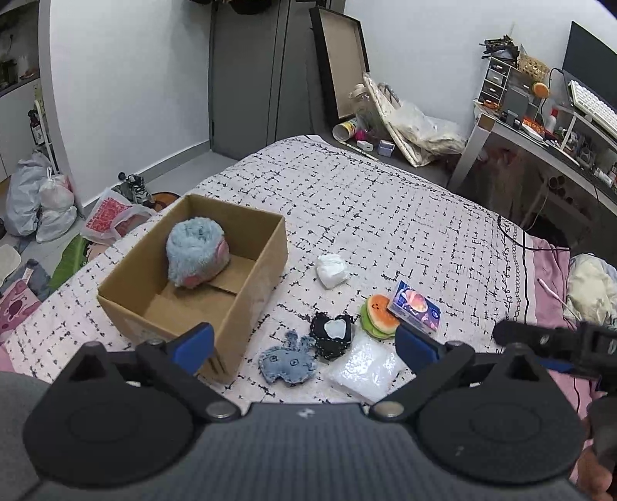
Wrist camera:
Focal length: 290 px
Question: I need to know which of the spot at [296, 202] and the spot at [309, 340] is farther from the camera.
Answer: spot at [296, 202]

Question: Any idea how far the spot at [316, 223] is from the spot at [76, 230]? Answer in centimeters.
Answer: 123.3

Question: Estimate depth: the spot at [445, 311]. Answer in centimeters.
Answer: 37.3

Question: Give me the range from the camera to the spot at [307, 47]. Answer in centimeters.
Answer: 73.4

Question: Which is more close to camera, the spot at [76, 230] or the spot at [316, 223]?
Answer: spot at [316, 223]

